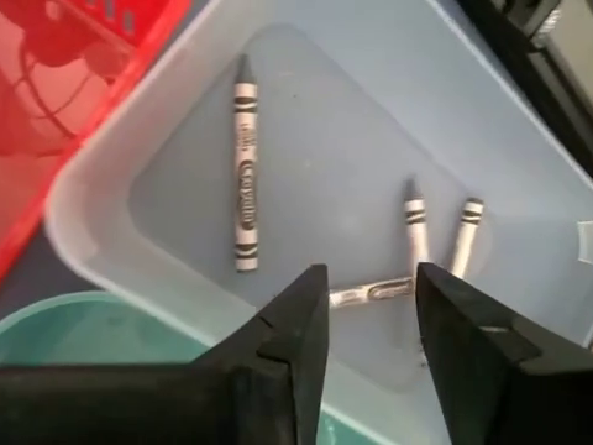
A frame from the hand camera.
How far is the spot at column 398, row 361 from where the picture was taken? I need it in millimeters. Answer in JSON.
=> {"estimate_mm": 199}
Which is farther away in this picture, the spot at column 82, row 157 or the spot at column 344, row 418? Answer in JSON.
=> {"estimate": "spot at column 344, row 418"}
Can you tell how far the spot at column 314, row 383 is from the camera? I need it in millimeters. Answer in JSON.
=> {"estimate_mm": 79}
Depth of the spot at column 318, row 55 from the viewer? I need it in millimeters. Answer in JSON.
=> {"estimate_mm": 179}
